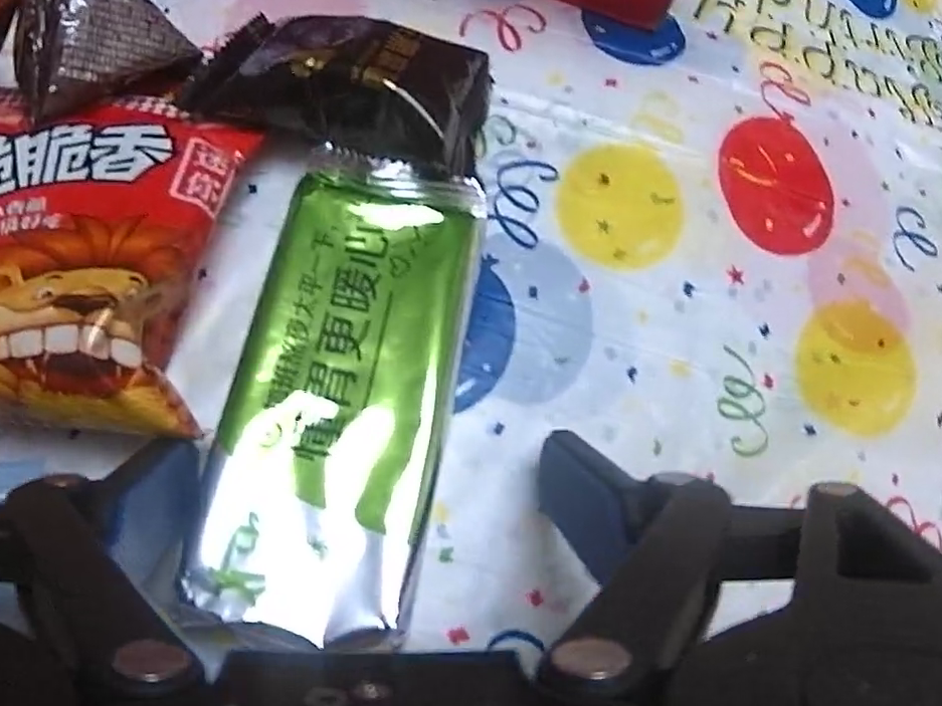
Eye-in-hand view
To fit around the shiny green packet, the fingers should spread 0.05 m.
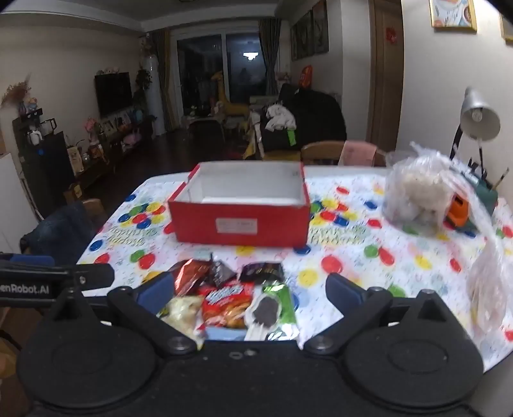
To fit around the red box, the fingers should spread 0.28 m.
